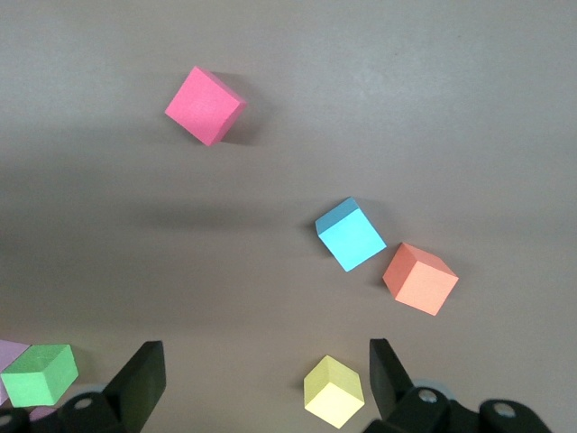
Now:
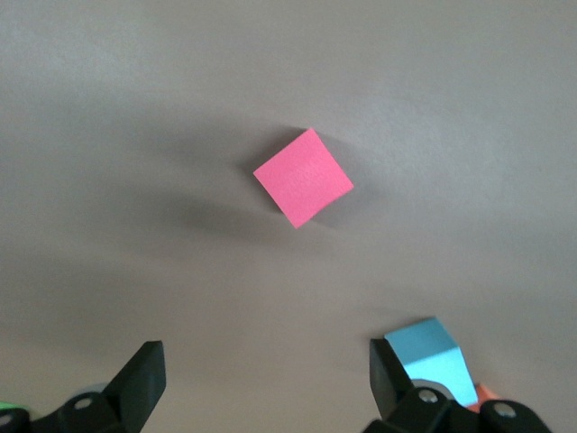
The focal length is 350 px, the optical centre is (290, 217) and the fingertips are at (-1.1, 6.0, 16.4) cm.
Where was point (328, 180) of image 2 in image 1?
[220, 103]
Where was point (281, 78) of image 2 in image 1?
[173, 36]
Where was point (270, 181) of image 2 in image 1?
[178, 115]
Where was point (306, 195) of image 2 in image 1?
[208, 118]
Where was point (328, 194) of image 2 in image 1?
[223, 114]
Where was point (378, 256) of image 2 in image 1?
[287, 158]
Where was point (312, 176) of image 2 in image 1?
[207, 103]
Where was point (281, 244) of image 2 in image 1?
[207, 165]
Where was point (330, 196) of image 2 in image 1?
[225, 115]
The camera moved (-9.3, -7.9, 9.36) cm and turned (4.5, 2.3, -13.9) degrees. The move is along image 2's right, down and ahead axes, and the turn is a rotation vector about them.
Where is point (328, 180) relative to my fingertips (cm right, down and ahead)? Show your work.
Match in image 1: (220, 103)
Lens distortion: small
Corrected for the turn = (220, 103) rotated by (-4.5, -2.3, 13.9) degrees = (233, 117)
Shift in x = 233 − 328 = -95 px
Pixels from centre = 233 − 290 = -57 px
Depth = (focal length × move right − pixels from centre × move ahead) ÷ shift = (350 × (-9.3) − (-57) × 9.36) ÷ (-95) = (-3255 − (-533.52)) ÷ (-95) = -2721.48 ÷ (-95) = 28.6 cm
Right of the camera = (x − centre x) × depth ÷ focal length = (328 − 290) × 28.6 ÷ 350 = 3.1 cm
Down from the camera = (y − centre y) × depth ÷ focal length = (180 − 217) × 28.6 ÷ 350 = -3.0 cm
From the fingertips = (right, down, depth) − fingertips = (3.1, -3.0, 28.6) − (-1.1, 6.0, 16.4) = (4.2, -9.0, 12.2) cm
Would closing now pinch that exact spot? no
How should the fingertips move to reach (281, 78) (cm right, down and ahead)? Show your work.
Match in image 1: (173, 36)
Lens distortion: small
Corrected for the turn = (173, 36) rotated by (-4.5, -2.3, 13.9) degrees = (205, 44)
Shift in x = 205 − 281 = -76 px
Pixels from centre = 205 − 290 = -85 px
Depth = (focal length × move right − pixels from centre × move ahead) ÷ shift = (350 × (-9.3) − (-85) × 9.36) ÷ (-76) = (-3255 − (-795.6)) ÷ (-76) = -2459.4 ÷ (-76) = 32.4 cm
Right of the camera = (x − centre x) × depth ÷ focal length = (281 − 290) × 32.4 ÷ 350 = -0.8 cm
Down from the camera = (y − centre y) × depth ÷ focal length = (78 − 217) × 32.4 ÷ 350 = -12.9 cm
From the fingertips = (right, down, depth) − fingertips = (-0.8, -12.9, 32.4) − (-1.1, 6.0, 16.4) = (0.3, -18.9, 16.0) cm
Would closing now pinch that exact spot? no
